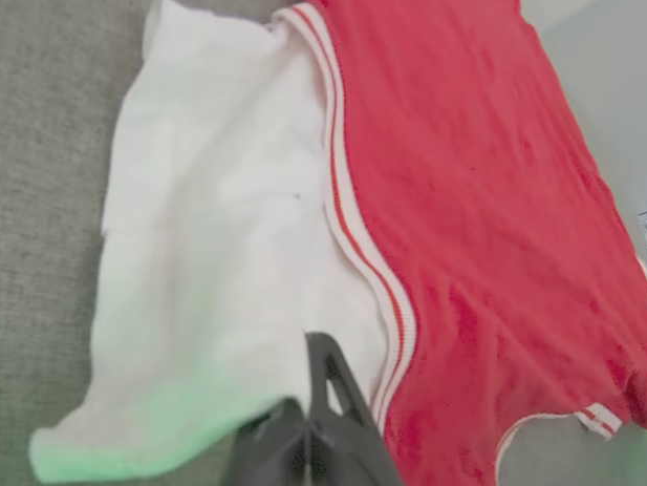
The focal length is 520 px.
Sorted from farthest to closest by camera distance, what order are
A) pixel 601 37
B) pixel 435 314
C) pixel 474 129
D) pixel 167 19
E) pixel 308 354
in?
pixel 601 37
pixel 474 129
pixel 435 314
pixel 167 19
pixel 308 354

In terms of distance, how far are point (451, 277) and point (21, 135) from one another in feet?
0.494

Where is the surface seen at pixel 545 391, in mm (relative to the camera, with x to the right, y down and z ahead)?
(99, 66, 229)

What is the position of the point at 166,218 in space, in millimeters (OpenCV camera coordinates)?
(-37, -6, 121)

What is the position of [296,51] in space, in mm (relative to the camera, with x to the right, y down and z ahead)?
(-9, -58, 160)

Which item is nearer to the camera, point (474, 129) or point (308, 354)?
point (308, 354)

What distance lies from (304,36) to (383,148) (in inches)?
2.02

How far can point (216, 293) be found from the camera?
11.0cm

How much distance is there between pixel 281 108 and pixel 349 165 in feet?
0.115

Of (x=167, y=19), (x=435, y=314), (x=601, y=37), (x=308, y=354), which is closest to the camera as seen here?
(x=308, y=354)

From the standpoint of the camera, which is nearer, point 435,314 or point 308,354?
point 308,354

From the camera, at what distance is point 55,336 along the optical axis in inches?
4.43

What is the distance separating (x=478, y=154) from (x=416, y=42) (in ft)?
0.201

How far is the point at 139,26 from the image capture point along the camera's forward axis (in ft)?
0.480

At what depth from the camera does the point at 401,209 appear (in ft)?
0.639

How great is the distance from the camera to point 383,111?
0.200m

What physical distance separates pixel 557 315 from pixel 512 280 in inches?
1.67

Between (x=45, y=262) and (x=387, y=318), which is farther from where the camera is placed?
(x=387, y=318)

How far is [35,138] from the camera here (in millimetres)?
119

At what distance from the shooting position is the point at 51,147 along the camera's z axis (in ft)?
0.397

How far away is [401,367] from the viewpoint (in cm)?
16.0

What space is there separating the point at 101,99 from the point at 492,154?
0.648 feet

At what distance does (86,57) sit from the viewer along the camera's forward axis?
0.133 m
